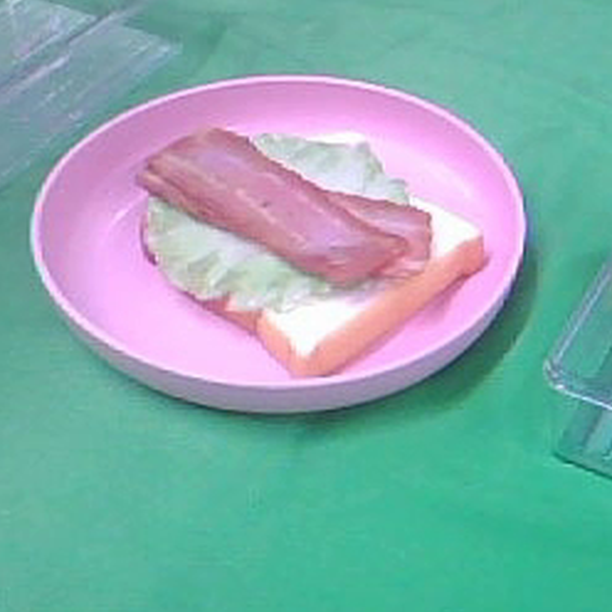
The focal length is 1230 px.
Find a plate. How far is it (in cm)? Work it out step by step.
Position in the image: (149, 329)
Edges: (33, 244), (524, 244)
Span in pixels = 524 − 33 = 491 px
True span ≈ 20.0 cm
Distance from the camera = focal length × true span ÷ span in pixels = 1230 × 20.0 ÷ 491 = 50.1 cm
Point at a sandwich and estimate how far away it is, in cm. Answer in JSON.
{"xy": [285, 233], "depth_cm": 50.7}
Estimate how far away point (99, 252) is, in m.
0.530
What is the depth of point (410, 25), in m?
0.681
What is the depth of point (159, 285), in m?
0.524
